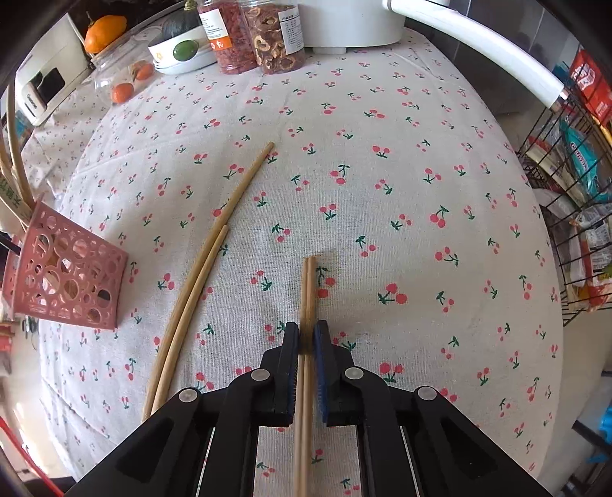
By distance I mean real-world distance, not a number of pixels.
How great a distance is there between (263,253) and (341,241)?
49 mm

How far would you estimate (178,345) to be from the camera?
129 millimetres

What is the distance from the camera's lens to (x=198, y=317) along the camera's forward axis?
0.446 ft

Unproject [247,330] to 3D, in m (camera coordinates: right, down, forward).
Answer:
(-0.035, 0.036, 0.132)

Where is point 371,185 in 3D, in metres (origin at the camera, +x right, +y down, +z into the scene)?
(0.043, -0.057, 0.150)

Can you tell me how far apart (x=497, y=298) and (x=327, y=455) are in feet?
0.482

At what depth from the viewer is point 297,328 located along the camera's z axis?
0.380 feet

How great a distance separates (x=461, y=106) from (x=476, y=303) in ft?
0.687

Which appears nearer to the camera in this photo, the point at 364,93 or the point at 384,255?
the point at 384,255

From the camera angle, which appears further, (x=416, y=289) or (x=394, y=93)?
(x=394, y=93)

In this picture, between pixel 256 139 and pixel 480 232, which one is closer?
pixel 480 232

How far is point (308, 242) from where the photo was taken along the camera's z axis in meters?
0.143

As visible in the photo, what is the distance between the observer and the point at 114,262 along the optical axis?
0.140 metres

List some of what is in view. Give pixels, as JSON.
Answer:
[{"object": "basket", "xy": [64, 275]}]

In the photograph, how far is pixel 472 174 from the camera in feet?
0.475

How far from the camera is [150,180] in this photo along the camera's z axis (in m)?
0.172

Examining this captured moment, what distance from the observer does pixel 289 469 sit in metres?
0.105

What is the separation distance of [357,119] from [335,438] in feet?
0.764
